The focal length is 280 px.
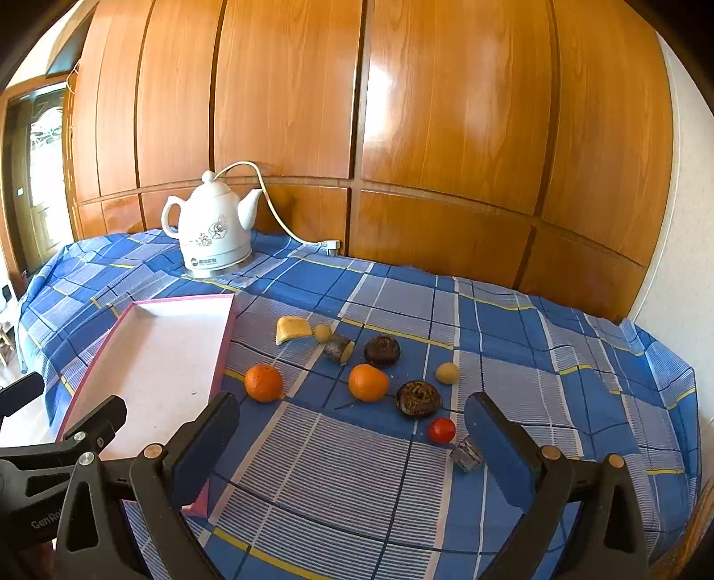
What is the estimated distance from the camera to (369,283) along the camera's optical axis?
19.11 inches

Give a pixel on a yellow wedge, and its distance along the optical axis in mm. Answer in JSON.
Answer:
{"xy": [291, 329], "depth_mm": 328}

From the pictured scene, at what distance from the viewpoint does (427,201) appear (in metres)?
0.494

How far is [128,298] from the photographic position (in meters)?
0.379

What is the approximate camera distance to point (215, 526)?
0.481 ft

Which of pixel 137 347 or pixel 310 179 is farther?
pixel 310 179

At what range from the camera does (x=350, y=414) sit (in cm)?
26.2

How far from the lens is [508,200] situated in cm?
44.0

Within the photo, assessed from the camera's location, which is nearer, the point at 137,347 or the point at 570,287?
the point at 137,347

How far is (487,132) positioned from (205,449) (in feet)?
1.884

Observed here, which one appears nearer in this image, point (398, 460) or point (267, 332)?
point (398, 460)

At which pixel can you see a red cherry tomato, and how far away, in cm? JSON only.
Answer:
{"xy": [441, 430], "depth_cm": 23.0}

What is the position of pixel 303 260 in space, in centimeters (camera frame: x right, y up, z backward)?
(-9.6, 10.4, -54.2)

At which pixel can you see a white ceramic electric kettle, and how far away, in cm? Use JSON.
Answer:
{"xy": [214, 227], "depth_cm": 42.9}

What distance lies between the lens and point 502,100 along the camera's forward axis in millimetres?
334

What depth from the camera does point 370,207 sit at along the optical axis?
534 mm

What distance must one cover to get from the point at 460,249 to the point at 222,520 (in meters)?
0.578

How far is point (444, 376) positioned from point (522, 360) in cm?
14.8

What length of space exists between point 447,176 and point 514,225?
16.8cm

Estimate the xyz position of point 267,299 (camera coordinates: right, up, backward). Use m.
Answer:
(-0.129, 0.019, -0.412)
